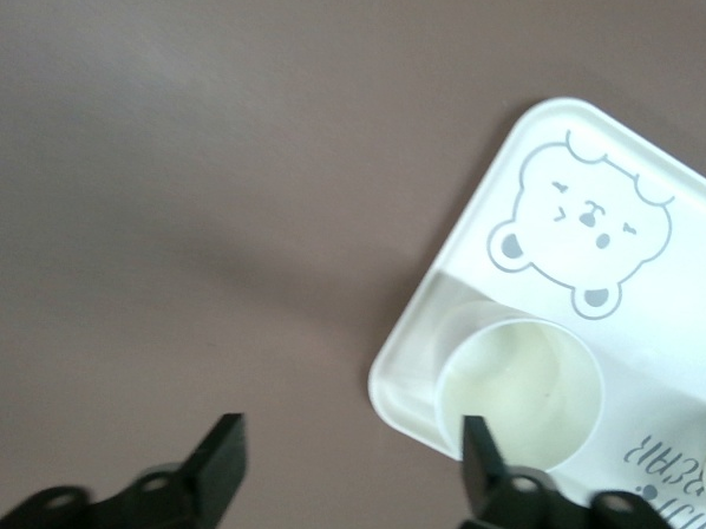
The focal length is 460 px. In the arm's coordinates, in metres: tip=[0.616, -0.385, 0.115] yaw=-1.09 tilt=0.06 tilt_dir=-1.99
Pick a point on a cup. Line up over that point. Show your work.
Cup: at (512, 369)
Where the gripper would land: (358, 348)
Offset right in the picture ≈ 0.096 m
Offset up in the picture ≈ -0.014 m
Picture right, in the arm's axes = (cos(yaw), sin(yaw)) = (cos(-1.09), sin(-1.09)) = (0.462, -0.887)
Picture up, in the arm's axes = (-sin(yaw), cos(yaw)) = (0.887, 0.462)
Move = offset right · picture right + offset up · picture up = 0.096 · (0.462, -0.887) + (-0.014) · (0.887, 0.462) = (0.032, -0.092) m
New position = tip + move = (0.616, -0.385) + (0.032, -0.092) = (0.648, -0.477) m
Length of the move = √(0.032² + (-0.092)²) = 0.097 m
Already lined up (within 0.02 m)? 0.097 ≥ 0.02, so no
